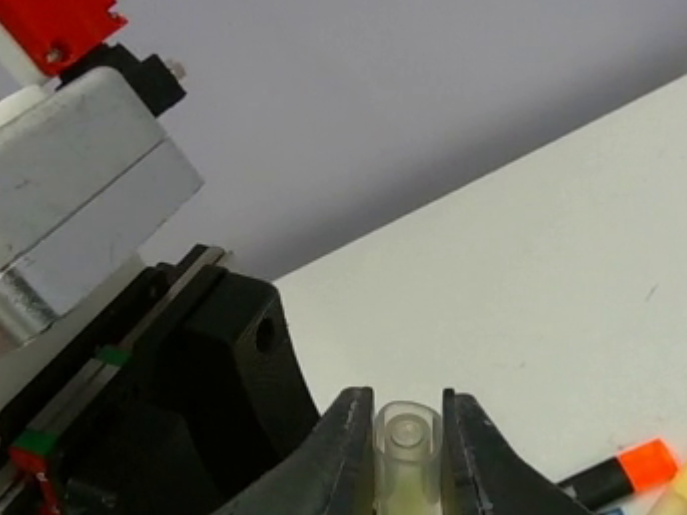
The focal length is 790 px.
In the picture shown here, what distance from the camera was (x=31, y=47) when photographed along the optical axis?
13.0 cm

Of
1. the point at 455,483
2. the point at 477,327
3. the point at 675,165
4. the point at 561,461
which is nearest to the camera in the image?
the point at 455,483

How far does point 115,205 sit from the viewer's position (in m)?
0.116

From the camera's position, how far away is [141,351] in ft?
0.525

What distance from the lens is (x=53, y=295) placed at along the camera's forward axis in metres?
0.105

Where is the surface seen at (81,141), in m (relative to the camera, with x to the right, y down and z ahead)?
(-0.037, -0.016, 0.115)

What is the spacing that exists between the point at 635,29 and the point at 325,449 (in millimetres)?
704

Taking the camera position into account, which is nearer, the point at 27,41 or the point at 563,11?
the point at 27,41

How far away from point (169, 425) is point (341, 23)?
50.0cm

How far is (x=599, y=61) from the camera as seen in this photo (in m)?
0.723

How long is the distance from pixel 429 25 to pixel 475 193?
0.504 ft

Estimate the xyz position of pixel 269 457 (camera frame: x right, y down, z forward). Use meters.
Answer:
(-0.016, 0.045, 0.177)

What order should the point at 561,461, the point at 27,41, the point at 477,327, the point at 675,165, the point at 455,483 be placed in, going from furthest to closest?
the point at 675,165, the point at 477,327, the point at 561,461, the point at 27,41, the point at 455,483

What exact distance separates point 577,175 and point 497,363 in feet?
0.672

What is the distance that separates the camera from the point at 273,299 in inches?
6.91

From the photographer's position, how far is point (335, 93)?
2.102ft

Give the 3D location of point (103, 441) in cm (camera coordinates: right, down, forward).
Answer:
(-4.4, 3.4, 14.6)

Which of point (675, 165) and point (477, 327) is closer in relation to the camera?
point (477, 327)

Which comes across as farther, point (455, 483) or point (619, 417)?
point (619, 417)

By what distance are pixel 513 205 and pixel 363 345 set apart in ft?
0.603

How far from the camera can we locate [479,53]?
26.27 inches

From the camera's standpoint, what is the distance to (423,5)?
618 mm

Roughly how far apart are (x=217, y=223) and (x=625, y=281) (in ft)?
1.108
